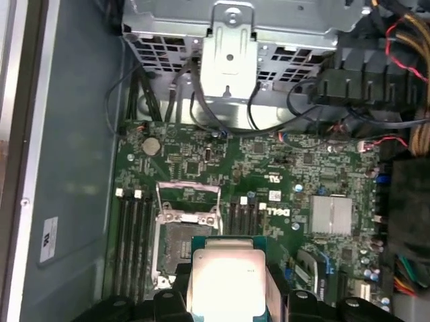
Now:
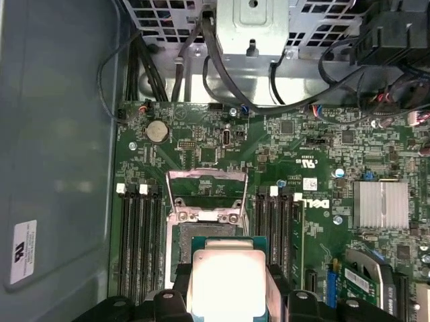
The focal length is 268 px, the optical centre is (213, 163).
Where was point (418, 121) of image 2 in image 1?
[365, 148]
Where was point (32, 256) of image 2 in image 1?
[54, 243]
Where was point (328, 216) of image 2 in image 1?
[288, 222]
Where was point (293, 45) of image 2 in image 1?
[268, 80]
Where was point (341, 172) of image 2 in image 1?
[300, 187]
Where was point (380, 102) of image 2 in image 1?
[335, 131]
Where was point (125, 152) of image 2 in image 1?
[124, 162]
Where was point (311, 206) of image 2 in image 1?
[275, 213]
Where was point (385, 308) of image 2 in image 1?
[317, 294]
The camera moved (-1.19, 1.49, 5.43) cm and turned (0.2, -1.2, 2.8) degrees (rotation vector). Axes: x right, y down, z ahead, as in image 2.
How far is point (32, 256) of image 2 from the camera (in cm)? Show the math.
In image 1: (54, 243)
Lens distortion: small
Without the rotation = (54, 243) rotated by (-0.2, 1.2, -2.8) degrees = (65, 251)
Shift in x = 65 − 32 = 33 px
Pixels from centre = 65 − 213 = -148 px
Depth = (focal length × move right − pixels from centre × move ahead) ÷ shift = (268 × (-1.19) − (-148) × 5.43) ÷ 33 = (-318.92 − (-803.64)) ÷ 33 = 484.72 ÷ 33 = 14.7 cm
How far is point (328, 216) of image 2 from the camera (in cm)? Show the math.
In image 1: (288, 222)
Lens distortion: small
Without the rotation = (288, 222) rotated by (-0.2, 1.2, -2.8) degrees = (297, 219)
Shift in x = 297 − 328 = -31 px
Pixels from centre = 297 − 213 = 84 px
Depth = (focal length × move right − pixels from centre × move ahead) ÷ shift = (268 × (-1.19) − 84 × 5.43) ÷ (-31) = (-318.92 − 456.12) ÷ (-31) = -775.04 ÷ (-31) = 25.0 cm
